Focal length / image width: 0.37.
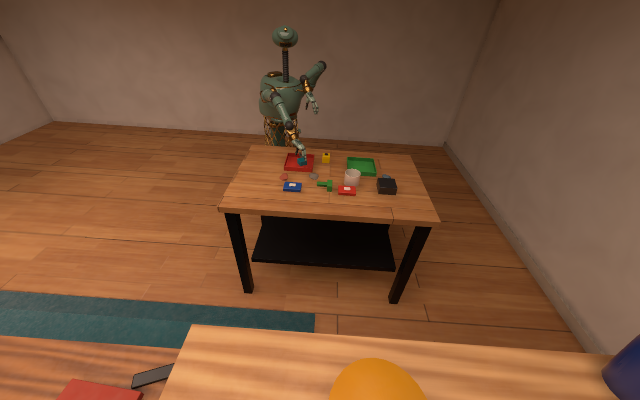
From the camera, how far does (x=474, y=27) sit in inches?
115.72

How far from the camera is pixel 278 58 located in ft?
10.633

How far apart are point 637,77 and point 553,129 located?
21.75 inches

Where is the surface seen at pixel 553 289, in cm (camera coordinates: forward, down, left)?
(189.8, 66.6, -173.7)

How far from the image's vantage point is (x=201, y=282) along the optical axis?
74.86 inches

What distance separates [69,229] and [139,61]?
2.355 meters

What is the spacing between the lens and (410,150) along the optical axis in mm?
3733

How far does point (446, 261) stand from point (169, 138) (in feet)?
12.584

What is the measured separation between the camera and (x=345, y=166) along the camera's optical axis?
5.503 feet

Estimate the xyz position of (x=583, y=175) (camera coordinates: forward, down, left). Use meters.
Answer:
(1.761, -0.169, -1.818)

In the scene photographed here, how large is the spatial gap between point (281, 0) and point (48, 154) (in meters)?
3.410

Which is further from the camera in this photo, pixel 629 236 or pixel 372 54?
pixel 372 54

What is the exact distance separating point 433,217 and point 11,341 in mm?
1972

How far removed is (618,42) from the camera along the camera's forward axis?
1601mm

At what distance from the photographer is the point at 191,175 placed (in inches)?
117.10

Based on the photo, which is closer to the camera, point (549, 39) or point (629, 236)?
point (629, 236)

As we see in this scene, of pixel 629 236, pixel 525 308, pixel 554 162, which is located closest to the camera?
pixel 629 236

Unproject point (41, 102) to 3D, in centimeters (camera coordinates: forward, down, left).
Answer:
(374.7, -143.2, 409.0)

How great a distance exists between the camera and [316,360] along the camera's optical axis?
0.646m

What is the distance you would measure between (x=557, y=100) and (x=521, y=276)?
1424 mm

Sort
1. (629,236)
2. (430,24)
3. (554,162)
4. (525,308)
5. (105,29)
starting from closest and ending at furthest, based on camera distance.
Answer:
(629,236) < (525,308) < (554,162) < (430,24) < (105,29)

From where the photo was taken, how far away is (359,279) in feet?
6.517

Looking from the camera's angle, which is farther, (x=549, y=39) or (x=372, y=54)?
(x=372, y=54)
